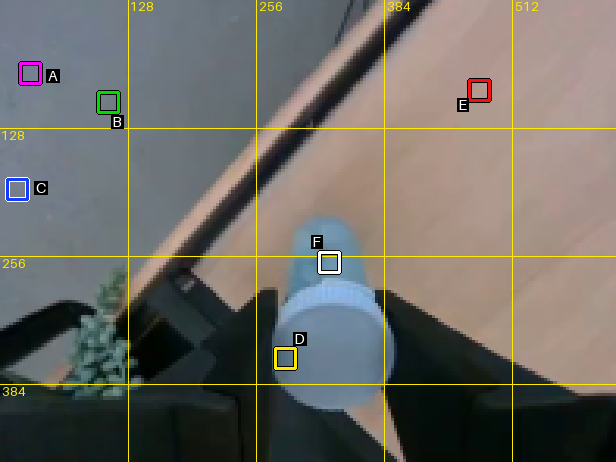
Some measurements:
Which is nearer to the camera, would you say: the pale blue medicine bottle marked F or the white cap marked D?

The white cap.

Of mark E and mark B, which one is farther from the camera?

Mark B.

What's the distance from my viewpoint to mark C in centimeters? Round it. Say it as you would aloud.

One hundred twenty-three centimetres.

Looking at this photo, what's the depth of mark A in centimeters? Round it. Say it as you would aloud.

One hundred sixteen centimetres.

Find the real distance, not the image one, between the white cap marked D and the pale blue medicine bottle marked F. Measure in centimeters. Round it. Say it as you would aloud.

Four centimetres.

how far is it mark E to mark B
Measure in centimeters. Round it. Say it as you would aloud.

One hundred twenty-two centimetres.

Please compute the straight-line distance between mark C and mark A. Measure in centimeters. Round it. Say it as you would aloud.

Thirty-four centimetres.

